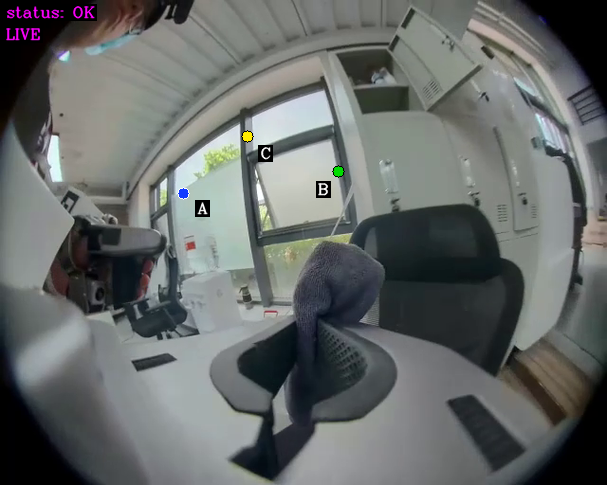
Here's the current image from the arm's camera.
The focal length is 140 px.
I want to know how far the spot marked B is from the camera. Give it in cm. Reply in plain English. It's 117.6 cm away.
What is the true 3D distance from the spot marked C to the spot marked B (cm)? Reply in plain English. Somewhere around 106.7 cm.
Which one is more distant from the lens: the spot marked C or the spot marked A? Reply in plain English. The spot marked A, I'd say.
